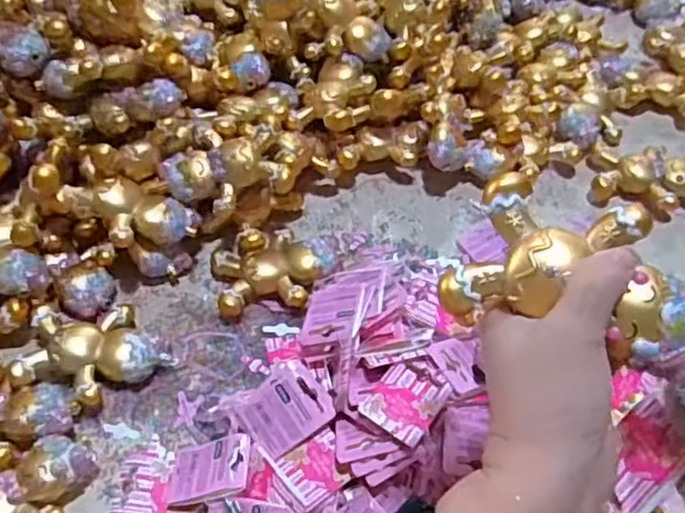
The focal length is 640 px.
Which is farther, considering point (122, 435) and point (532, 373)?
point (122, 435)

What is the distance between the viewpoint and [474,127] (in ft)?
2.208

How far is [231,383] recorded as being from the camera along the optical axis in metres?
0.510

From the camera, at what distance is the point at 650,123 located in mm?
688

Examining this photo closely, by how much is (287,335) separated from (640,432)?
286 mm

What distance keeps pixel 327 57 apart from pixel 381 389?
0.352 metres

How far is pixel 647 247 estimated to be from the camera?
1.932ft

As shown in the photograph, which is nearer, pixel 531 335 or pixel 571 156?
pixel 531 335

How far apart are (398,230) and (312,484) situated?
0.837ft

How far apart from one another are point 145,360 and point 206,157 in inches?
7.02

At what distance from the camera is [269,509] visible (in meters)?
0.432

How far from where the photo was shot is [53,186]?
1.670ft

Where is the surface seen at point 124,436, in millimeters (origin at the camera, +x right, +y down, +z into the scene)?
(-167, 138, 487)

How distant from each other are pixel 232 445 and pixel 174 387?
8.1 centimetres

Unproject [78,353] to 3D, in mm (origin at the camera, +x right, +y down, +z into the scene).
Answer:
(-207, 76, 498)

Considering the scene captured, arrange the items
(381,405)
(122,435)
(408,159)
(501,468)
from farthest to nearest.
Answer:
(408,159) → (122,435) → (381,405) → (501,468)

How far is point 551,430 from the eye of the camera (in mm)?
254

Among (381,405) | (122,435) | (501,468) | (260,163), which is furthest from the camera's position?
(260,163)

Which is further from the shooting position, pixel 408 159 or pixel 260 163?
pixel 408 159

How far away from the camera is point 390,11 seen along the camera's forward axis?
2.174 feet

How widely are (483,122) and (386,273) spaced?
22.7cm

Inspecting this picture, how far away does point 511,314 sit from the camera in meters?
0.298

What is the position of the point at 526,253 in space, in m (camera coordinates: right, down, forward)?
(0.084, -0.001, 0.289)
